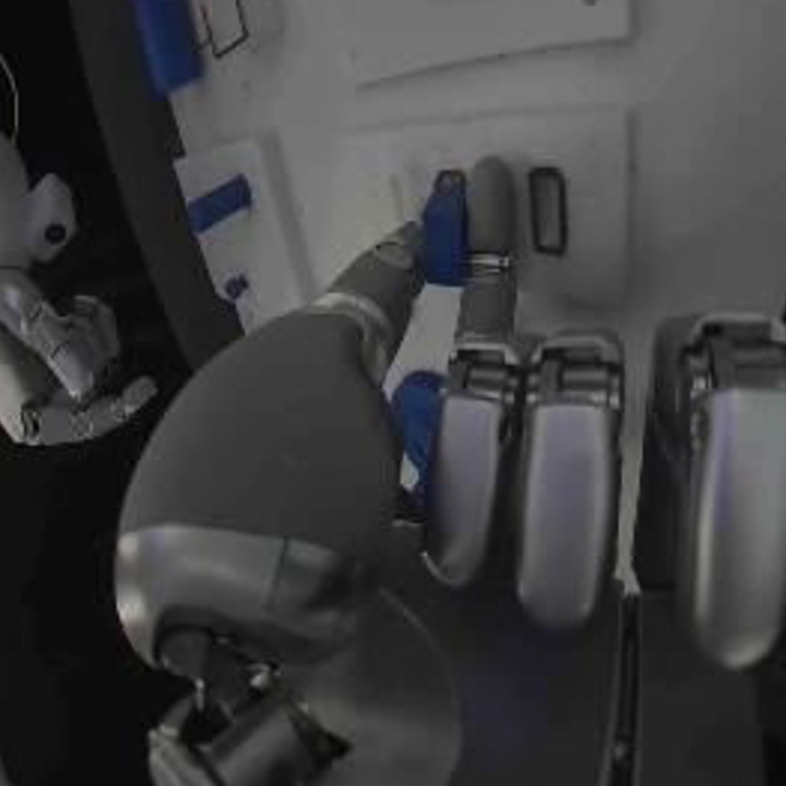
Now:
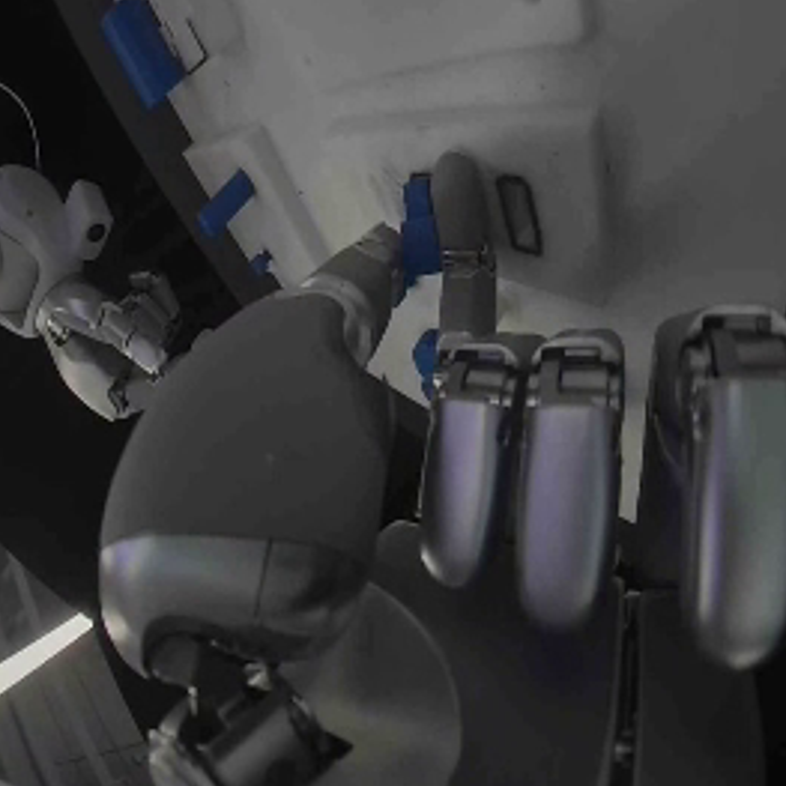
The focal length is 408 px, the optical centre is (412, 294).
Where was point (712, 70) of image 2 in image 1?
[726, 75]
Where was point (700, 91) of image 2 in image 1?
[716, 93]
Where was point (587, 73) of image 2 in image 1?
[623, 77]
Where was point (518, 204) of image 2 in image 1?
[548, 201]
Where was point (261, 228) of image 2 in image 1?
[244, 249]
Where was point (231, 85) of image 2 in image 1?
[251, 87]
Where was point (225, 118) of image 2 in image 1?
[232, 125]
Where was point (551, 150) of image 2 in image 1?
[589, 140]
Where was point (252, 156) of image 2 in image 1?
[257, 160]
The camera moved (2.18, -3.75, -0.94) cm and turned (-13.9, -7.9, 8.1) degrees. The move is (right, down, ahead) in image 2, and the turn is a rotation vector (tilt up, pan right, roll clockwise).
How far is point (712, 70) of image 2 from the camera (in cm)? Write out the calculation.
Match in image 1: (726, 75)
Lens distortion: too large to triangulate
Depth ~ 6.5 cm
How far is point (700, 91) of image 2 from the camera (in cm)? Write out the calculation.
Match in image 1: (716, 93)
Lens distortion: too large to triangulate
Depth ~ 6.9 cm
